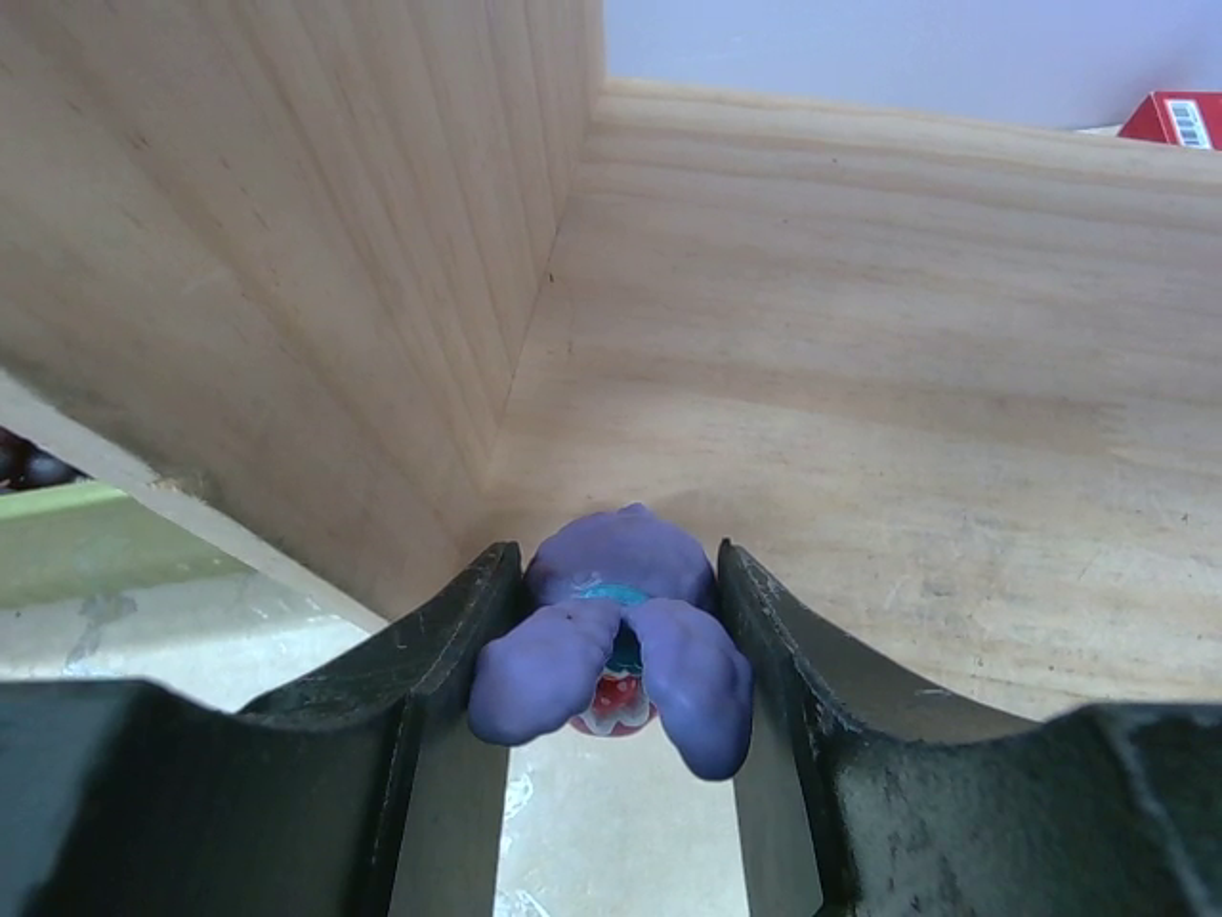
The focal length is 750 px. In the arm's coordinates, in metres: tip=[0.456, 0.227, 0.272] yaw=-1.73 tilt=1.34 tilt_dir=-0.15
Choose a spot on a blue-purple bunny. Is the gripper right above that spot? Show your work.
Blue-purple bunny: at (596, 558)
Spot straight below the gripper: (619, 560)
Offset right in the picture ≈ -0.003 m
Offset up in the picture ≈ -0.005 m
Picture right, in the arm's axes = (cos(yaw), sin(yaw)) = (cos(-1.73), sin(-1.73)) = (-0.159, -0.987)
Picture up, in the arm's axes = (-sin(yaw), cos(yaw)) = (0.987, -0.159)
Move = offset right × picture right + offset up × picture up = -0.003 × (-0.159, -0.987) + (-0.005) × (0.987, -0.159) = (-0.004, 0.004) m
Target = tip + move = (0.456, 0.227) + (-0.004, 0.004) = (0.452, 0.231) m
Distance to move = √((-0.004)² + 0.004²) = 0.006 m
Lined up (within 0.02 m)? 0.006 < 0.02, so yes
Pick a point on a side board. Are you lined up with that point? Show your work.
Side board: at (287, 287)
Spot straight below the gripper: (619, 560)
Offset right in the picture ≈ -0.037 m
Offset up in the picture ≈ 0.012 m
Picture right, in the arm's axes = (cos(yaw), sin(yaw)) = (cos(-1.73), sin(-1.73)) = (-0.159, -0.987)
Picture up, in the arm's axes = (-sin(yaw), cos(yaw)) = (0.987, -0.159)
Move = offset right × picture right + offset up × picture up = -0.037 × (-0.159, -0.987) + 0.012 × (0.987, -0.159) = (0.018, 0.035) m
Target = tip + move = (0.456, 0.227) + (0.018, 0.035) = (0.474, 0.262) m
Distance to move = √(0.018² + 0.035²) = 0.039 m
Lined up (within 0.02 m)? 0.039 ≥ 0.02, so no
